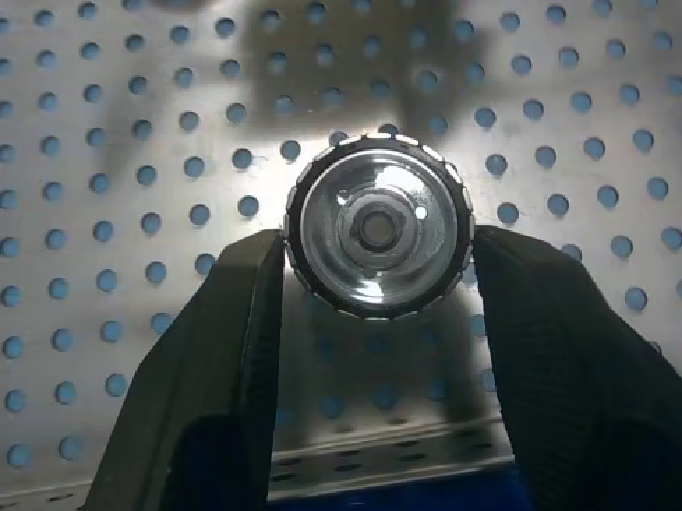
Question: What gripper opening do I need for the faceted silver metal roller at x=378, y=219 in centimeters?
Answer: 3.7

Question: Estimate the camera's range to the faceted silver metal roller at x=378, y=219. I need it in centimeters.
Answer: 10.7

